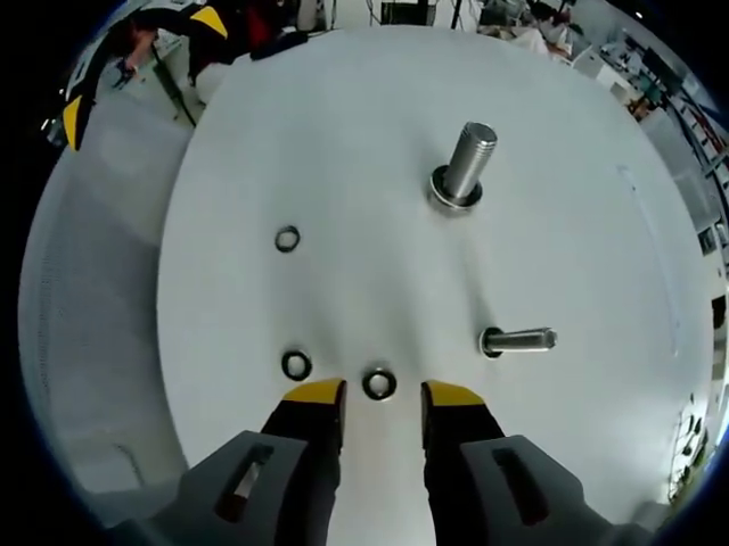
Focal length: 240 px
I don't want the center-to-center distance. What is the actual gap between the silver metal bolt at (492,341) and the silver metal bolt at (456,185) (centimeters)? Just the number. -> 7
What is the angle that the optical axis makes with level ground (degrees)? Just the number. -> 73
